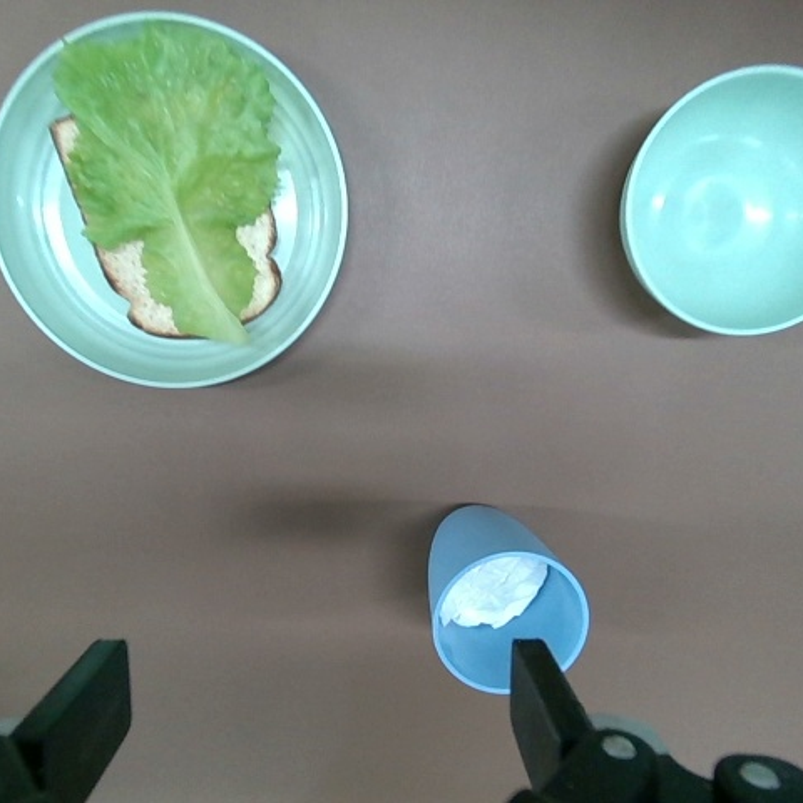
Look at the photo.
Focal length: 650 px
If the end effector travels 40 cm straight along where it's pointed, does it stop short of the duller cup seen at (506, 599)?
nope
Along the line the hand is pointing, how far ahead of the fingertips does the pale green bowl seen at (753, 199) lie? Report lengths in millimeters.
222 mm
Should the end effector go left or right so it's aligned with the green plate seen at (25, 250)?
left
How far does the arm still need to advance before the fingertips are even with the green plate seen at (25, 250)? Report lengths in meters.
0.215 m
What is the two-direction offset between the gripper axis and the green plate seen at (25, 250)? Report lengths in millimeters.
182 mm to the left, 134 mm up
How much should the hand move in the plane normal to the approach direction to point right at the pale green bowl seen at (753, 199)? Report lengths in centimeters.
23.5 cm to the right, 16.4 cm up
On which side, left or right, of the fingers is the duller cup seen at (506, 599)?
right
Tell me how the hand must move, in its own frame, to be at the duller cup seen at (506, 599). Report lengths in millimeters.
93 mm to the right, 68 mm down, 209 mm forward
